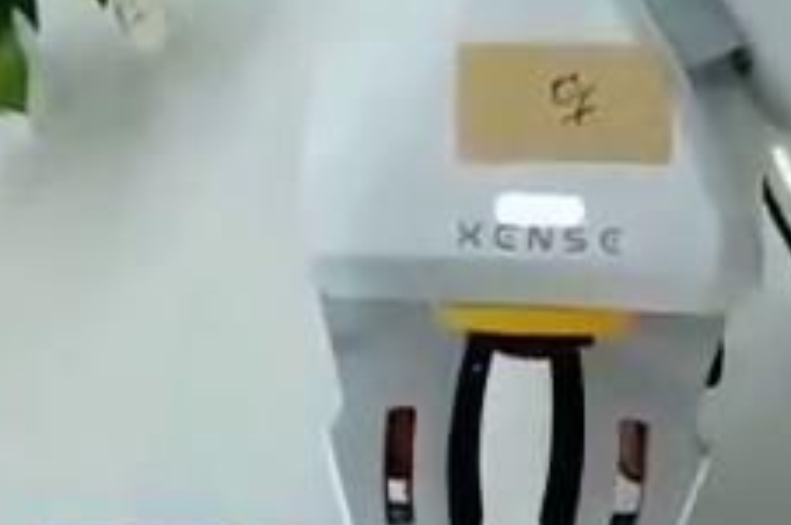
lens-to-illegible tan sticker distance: 8 cm
